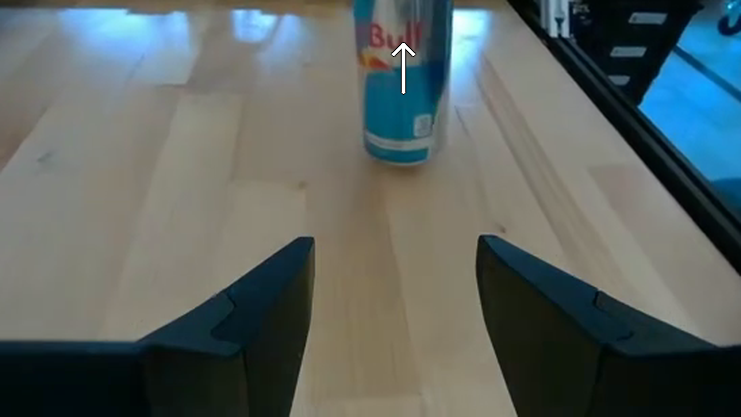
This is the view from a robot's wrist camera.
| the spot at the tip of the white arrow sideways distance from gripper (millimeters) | 17 right |
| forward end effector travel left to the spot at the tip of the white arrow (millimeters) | 138 |
